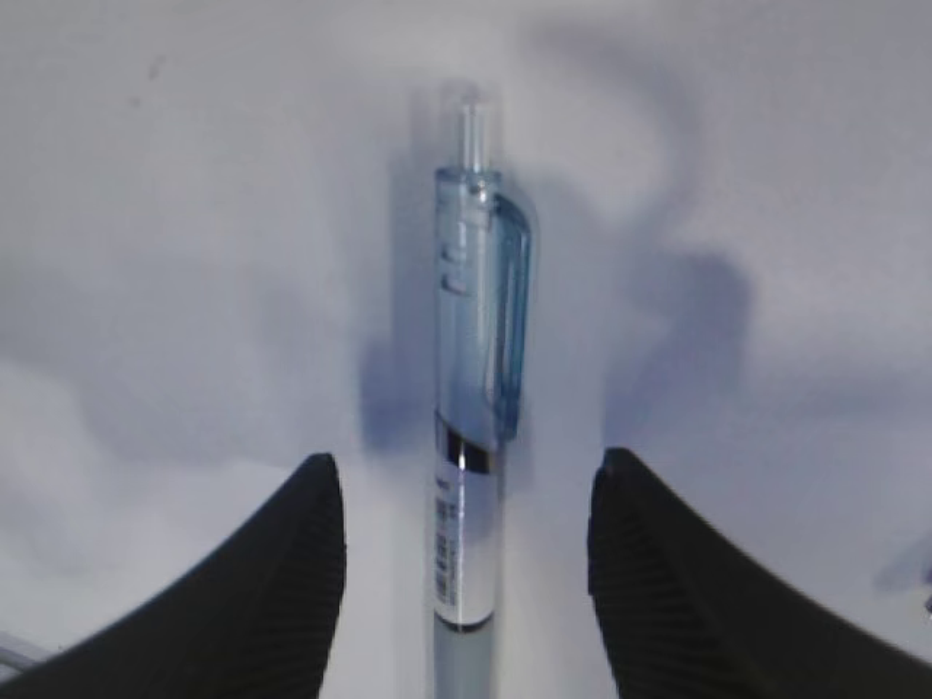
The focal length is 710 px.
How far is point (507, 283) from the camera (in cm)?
12.0
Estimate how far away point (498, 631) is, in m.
0.15
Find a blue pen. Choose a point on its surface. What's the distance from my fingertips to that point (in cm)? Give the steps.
Where the fingertips would meet: at (462, 470), depth ~ 12.1 cm
Blue pen: at (484, 232), depth ~ 11.6 cm
Ahead = object depth - fingertip depth = 11.6 - 12.1 = -0.5 cm
Right of the fingertips ~ 0.4 cm
Down from the fingertips ~ -4.0 cm
Total distance = sqrt(ahead**2 + right**2 + down**2) = sqrt((-0.5)**2 + 0.4**2 + (-4.0)**2) = 4.1 cm
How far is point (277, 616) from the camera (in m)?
0.08
